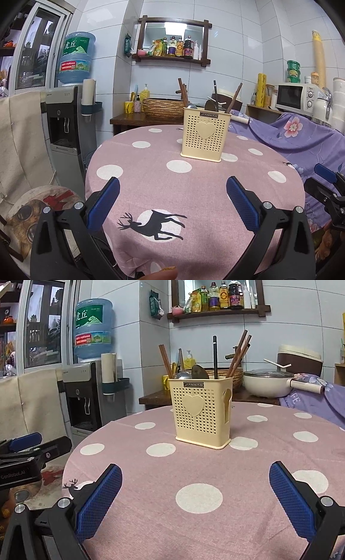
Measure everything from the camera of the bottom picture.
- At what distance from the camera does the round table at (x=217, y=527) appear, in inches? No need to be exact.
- about 8 inches
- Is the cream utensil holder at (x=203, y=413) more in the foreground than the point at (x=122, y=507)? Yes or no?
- no
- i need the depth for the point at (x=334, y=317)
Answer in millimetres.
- about 779 millimetres
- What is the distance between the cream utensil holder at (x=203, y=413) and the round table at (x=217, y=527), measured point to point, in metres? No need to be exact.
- about 0.25 metres
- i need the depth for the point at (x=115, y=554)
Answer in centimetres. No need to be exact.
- about 16 centimetres
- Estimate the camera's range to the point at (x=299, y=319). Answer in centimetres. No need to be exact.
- about 92 centimetres
